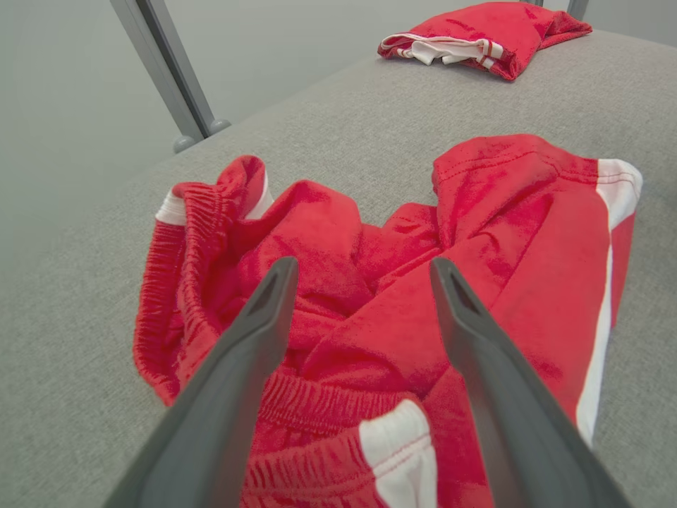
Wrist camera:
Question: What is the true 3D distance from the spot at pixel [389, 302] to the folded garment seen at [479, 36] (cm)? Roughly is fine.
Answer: Approx. 34 centimetres

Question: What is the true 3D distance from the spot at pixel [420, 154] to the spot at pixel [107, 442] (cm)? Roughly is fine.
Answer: Approx. 26 centimetres

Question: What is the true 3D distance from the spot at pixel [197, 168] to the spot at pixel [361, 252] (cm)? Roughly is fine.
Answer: Approx. 22 centimetres

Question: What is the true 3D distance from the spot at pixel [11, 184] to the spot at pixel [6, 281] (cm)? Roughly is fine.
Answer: Approx. 33 centimetres

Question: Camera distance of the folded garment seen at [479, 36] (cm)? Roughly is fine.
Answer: Approx. 34 centimetres

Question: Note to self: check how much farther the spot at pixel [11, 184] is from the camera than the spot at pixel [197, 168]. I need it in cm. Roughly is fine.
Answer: Approx. 18 centimetres

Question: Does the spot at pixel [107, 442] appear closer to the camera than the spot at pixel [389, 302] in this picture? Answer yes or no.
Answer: No

